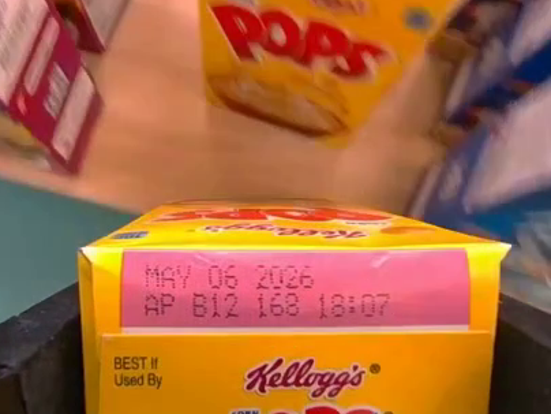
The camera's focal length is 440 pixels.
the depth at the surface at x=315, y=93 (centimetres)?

The depth is 18.1 cm.

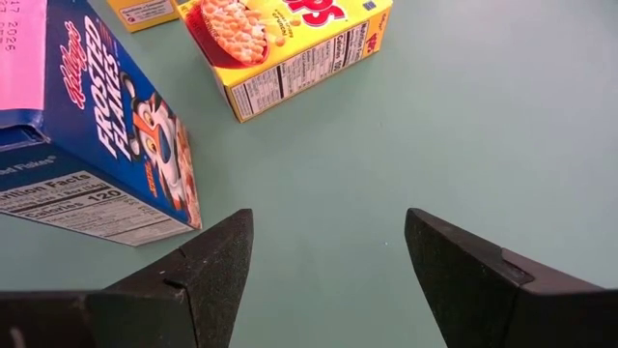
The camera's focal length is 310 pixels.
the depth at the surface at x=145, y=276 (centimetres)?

The depth is 6.4 cm.

